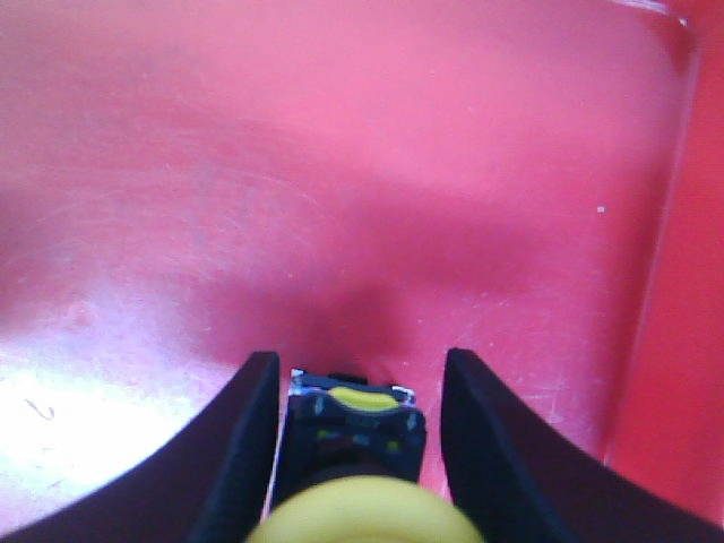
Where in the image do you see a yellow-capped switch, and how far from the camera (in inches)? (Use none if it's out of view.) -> <354, 451>, 4.2 in
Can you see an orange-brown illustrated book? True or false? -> false
